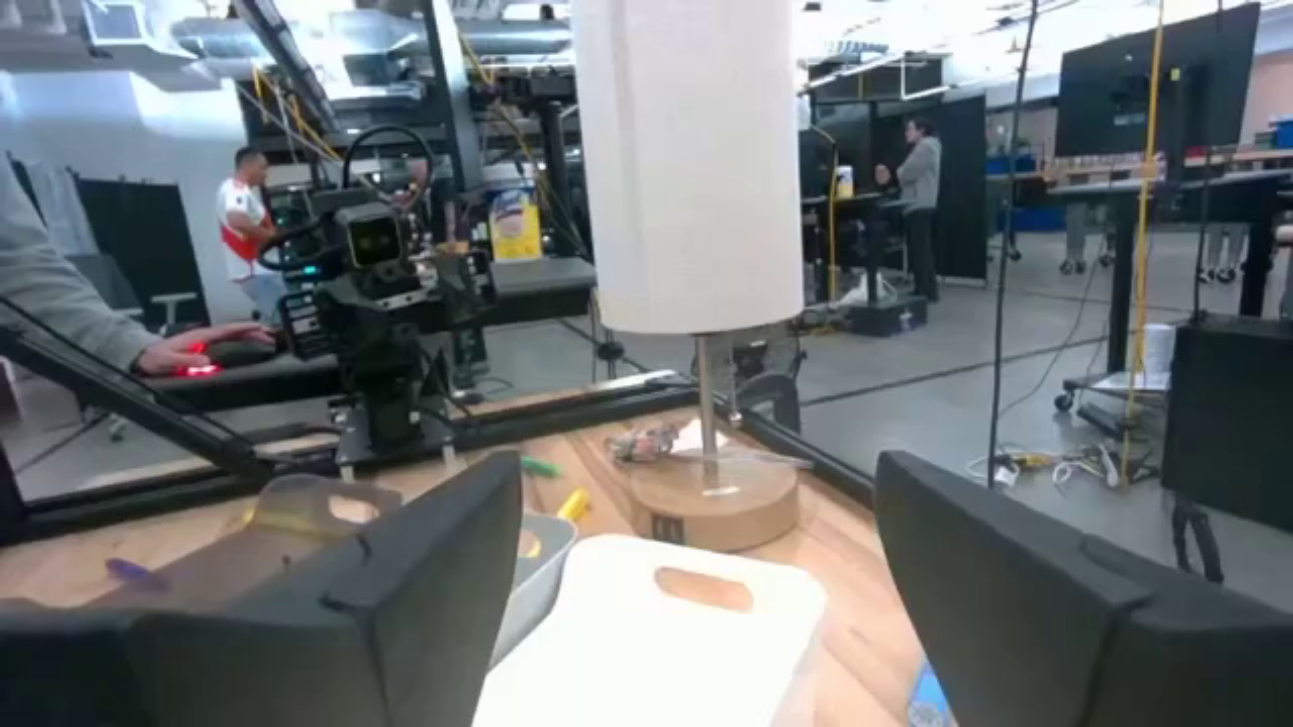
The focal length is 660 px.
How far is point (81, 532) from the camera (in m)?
0.642
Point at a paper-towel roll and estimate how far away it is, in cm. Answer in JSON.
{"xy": [683, 69], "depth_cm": 38.7}
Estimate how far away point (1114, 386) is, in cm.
286.2
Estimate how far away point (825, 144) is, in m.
4.974
